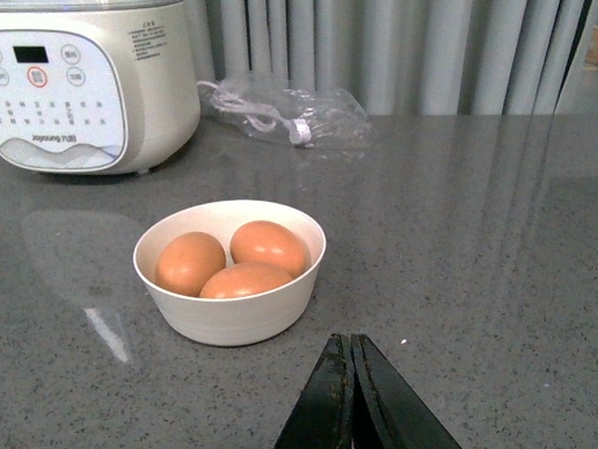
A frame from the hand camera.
Query: Where along the depth axis is the point at 245,301, counting from the camera?
Result: 0.234 m
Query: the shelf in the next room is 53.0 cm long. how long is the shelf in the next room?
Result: the shelf is 53.0 cm long.
Query: What depth would a depth sensor at the camera report for the white bowl at 230,309?
Result: 0.236 m
Query: Which is the far one, the point at 421,420 or the point at 4,100?
Result: the point at 4,100
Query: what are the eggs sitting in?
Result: the eggs are in a white bowl.
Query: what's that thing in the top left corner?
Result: it's a white kitchen appliance with buttons and a small display on the front.
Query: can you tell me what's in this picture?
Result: a robot gripper is pointing over a dark speckled countertop that has a bowl of brown eggs, a white kitchen appliance and a clear plastic bag with a white cord on it.
